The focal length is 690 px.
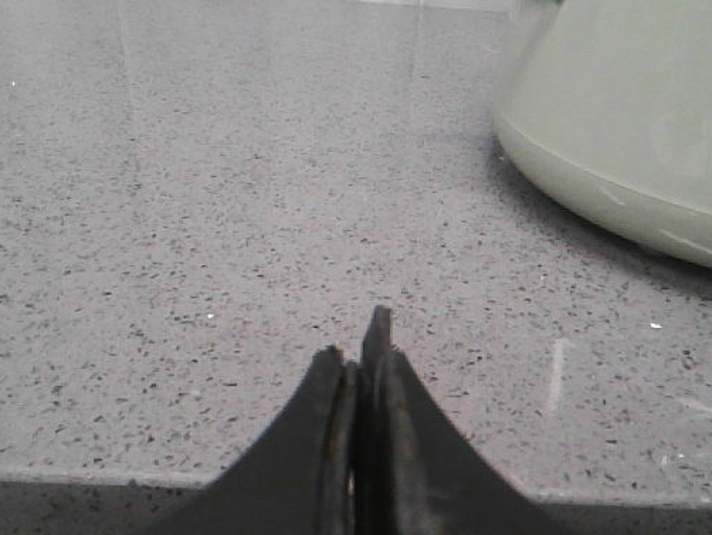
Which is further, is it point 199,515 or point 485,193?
point 485,193

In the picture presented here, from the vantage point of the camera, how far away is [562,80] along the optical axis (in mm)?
279

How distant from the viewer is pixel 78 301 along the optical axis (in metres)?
0.244

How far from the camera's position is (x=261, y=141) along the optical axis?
381mm

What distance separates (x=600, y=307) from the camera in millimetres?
261

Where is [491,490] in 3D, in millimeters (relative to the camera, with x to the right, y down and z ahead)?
(14, 24, 75)

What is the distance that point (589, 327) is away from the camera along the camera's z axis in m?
0.249

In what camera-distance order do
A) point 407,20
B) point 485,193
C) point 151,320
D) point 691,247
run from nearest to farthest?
point 151,320 → point 691,247 → point 485,193 → point 407,20

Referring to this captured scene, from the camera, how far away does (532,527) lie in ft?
0.221

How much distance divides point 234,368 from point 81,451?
4.9 cm

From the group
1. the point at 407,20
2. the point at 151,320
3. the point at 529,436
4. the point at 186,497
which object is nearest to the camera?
the point at 186,497

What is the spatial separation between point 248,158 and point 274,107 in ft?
0.272

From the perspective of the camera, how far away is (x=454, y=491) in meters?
0.075

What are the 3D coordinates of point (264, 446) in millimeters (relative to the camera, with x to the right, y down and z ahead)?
(-11, 22, 87)

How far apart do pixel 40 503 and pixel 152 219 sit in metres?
0.140

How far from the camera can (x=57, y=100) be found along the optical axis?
41.3 centimetres

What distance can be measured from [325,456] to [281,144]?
0.307m

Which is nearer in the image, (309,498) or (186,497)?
(309,498)

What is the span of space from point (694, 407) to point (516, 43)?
17.4 centimetres

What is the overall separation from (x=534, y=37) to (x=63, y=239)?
21.1 centimetres

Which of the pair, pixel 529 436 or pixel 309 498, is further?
pixel 529 436

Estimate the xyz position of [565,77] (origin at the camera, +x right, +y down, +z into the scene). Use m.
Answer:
(0.084, -0.077, 0.277)

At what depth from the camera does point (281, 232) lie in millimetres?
294
